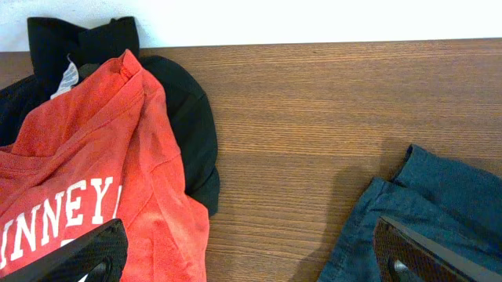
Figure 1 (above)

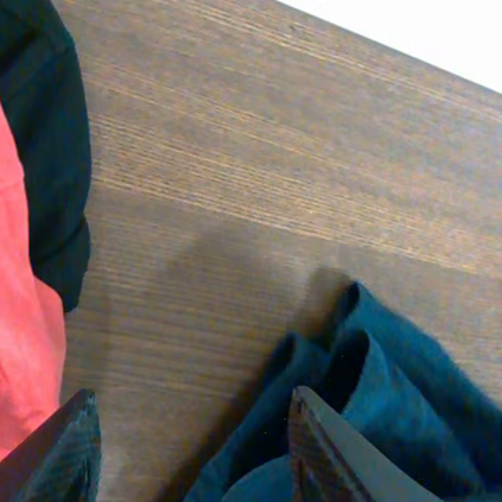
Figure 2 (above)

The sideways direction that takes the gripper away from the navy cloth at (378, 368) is left.
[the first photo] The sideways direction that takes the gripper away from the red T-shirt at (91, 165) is right.
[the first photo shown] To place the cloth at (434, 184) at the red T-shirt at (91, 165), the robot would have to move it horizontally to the left in the image.
